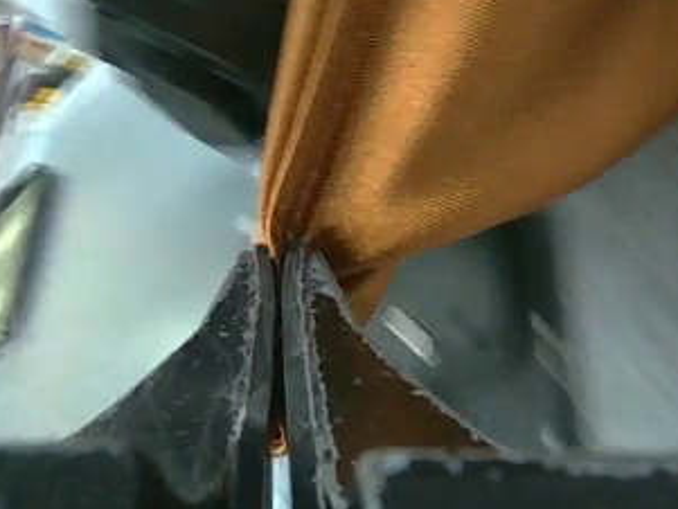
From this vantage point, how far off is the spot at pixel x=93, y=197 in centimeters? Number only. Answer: 63.7
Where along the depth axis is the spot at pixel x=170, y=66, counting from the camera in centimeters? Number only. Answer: 27.7
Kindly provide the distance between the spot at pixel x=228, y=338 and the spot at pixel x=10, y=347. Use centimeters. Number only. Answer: 56.8
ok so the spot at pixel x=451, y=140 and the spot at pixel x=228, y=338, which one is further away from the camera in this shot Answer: spot at pixel x=451, y=140
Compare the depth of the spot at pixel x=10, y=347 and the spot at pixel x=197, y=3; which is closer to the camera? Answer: spot at pixel x=197, y=3
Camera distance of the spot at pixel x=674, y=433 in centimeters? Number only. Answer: 25.4
